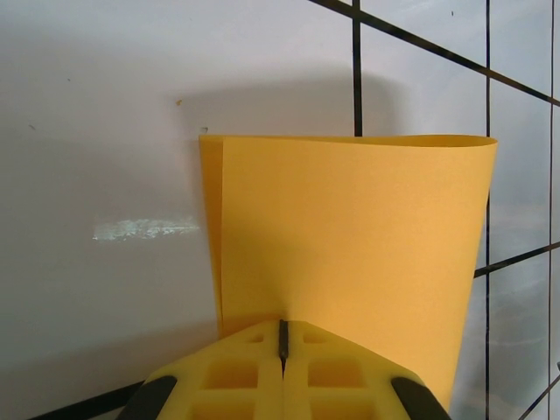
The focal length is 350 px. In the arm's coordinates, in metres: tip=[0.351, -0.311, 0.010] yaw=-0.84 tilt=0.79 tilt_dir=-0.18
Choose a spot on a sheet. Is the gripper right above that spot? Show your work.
Sheet: at (350, 237)
Where the gripper would land: (276, 334)
Gap right in the image: about 0.015 m
Gap up in the image: about 0.027 m
Image right, in the arm's axes = (cos(yaw), sin(yaw)) = (cos(-0.84), sin(-0.84)) = (0.667, -0.745)
Image up, in the arm's axes = (-sin(yaw), cos(yaw)) = (0.745, 0.667)
Move = gap right * image right + gap up * image up = 0.015 * (0.667, -0.745) + 0.027 * (0.745, 0.667) = (0.030, 0.007) m
Target = tip + move = (0.351, -0.311) + (0.030, 0.007) = (0.381, -0.304) m
Distance to move = sqrt(0.030^2 + 0.007^2) = 0.031 m
Lined up (within 0.02 m)? 0.031 >= 0.02, so no
